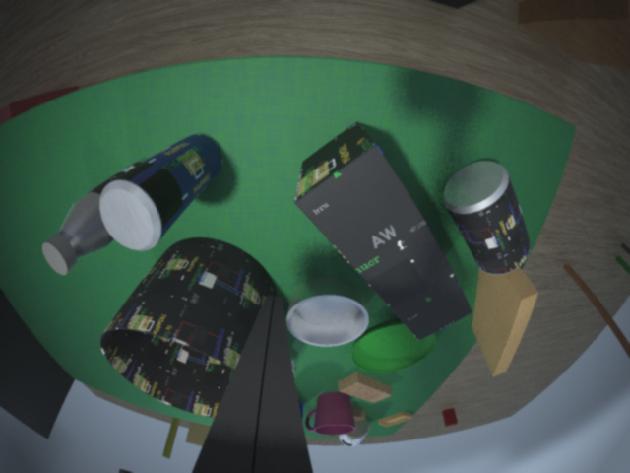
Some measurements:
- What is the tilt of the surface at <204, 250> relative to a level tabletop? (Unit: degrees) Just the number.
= 87
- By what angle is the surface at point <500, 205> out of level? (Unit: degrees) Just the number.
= 9
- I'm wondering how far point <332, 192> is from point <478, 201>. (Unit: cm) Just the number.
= 13.7
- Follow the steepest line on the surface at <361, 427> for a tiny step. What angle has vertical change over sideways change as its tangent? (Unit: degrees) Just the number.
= 90
